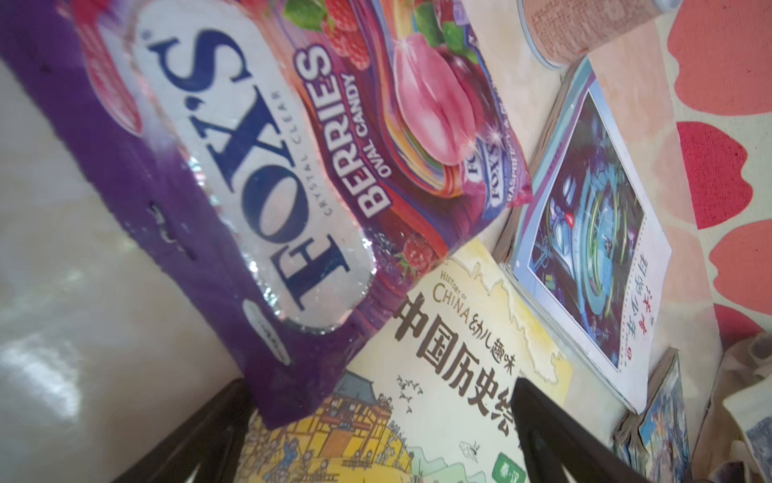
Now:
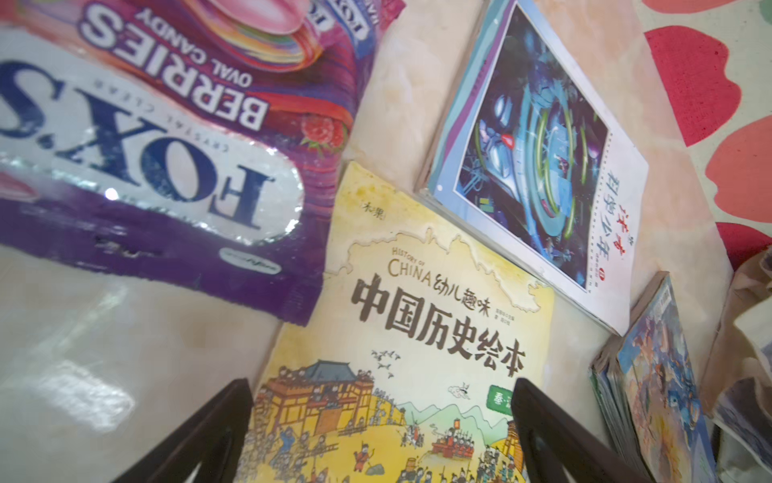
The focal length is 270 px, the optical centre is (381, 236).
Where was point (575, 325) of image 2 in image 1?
[601, 400]
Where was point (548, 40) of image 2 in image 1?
[608, 127]
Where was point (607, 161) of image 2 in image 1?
[640, 243]
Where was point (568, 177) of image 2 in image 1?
[611, 257]
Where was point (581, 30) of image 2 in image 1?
[631, 117]
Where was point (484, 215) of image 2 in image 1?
[546, 289]
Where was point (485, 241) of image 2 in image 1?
[541, 314]
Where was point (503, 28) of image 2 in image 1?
[576, 113]
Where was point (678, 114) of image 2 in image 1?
[692, 198]
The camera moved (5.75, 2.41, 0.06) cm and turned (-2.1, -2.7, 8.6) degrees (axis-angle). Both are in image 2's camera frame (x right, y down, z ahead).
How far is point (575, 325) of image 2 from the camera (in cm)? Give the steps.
In image 1: (601, 400)
Lens distortion: small, but non-square pixels can throw off triangulation
Estimated depth ≈ 23.5 cm
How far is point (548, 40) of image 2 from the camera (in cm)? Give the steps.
In image 1: (608, 127)
Lens distortion: small, but non-square pixels can throw off triangulation
Estimated depth ≈ 22.9 cm
